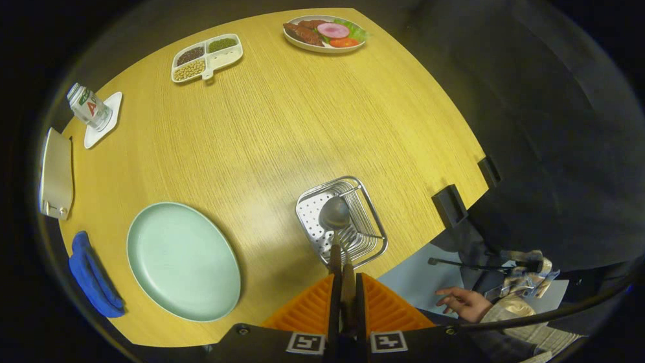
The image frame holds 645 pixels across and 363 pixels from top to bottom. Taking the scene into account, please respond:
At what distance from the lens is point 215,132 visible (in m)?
0.31

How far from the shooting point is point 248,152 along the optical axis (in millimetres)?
309

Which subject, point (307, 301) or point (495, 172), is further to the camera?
point (495, 172)

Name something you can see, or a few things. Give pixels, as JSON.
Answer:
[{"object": "wire cutlery holder", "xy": [370, 223]}]

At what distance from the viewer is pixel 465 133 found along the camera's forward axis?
41.9cm

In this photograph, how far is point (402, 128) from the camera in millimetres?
378

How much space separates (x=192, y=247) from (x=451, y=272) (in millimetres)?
1469

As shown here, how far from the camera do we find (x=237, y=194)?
0.946 feet

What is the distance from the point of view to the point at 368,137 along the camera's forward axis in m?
0.36

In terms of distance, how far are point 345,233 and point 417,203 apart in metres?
0.15

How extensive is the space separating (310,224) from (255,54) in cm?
42.8

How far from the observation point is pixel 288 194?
0.995 feet

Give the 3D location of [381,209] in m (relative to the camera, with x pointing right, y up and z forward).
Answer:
(0.093, -0.052, 0.323)

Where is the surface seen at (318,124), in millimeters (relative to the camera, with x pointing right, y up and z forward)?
(-9, 112, 345)

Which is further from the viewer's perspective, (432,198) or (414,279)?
(414,279)

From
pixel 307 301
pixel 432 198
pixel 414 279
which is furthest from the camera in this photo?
pixel 414 279

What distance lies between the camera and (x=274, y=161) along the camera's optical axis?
1.028ft

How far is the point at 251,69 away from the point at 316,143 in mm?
245
